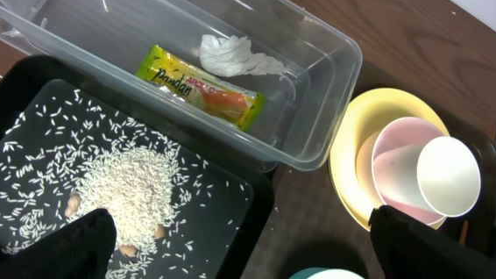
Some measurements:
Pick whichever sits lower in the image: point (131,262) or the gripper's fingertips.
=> point (131,262)
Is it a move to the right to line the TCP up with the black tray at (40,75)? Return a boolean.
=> false
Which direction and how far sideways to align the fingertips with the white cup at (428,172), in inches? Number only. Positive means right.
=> 7.2
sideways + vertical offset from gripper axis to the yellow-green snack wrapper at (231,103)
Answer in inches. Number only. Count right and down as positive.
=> -0.4, 1.8
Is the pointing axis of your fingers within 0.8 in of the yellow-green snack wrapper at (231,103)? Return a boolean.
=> false
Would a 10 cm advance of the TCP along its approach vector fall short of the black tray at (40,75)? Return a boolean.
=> true
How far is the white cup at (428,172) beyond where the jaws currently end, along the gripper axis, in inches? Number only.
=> 6.1
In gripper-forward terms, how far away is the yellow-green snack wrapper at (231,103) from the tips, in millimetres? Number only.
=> 216
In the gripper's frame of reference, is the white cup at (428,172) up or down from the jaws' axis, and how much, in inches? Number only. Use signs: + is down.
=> 3.7
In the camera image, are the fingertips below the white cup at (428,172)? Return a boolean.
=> true
